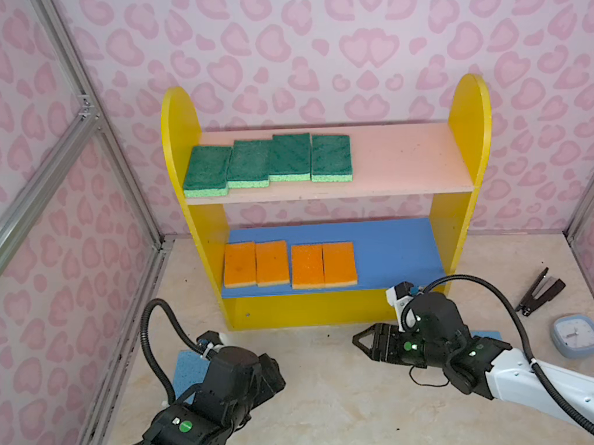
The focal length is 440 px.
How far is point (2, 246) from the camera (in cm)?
67.4
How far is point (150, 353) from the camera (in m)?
0.566
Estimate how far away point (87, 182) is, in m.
0.960
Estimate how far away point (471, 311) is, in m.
1.072
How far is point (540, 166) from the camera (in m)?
1.104
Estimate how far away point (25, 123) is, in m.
0.779
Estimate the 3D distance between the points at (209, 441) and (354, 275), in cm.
48.4
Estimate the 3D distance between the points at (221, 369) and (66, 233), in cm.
55.6
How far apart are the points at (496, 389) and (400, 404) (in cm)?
35.0
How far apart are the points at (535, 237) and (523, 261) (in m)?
0.100
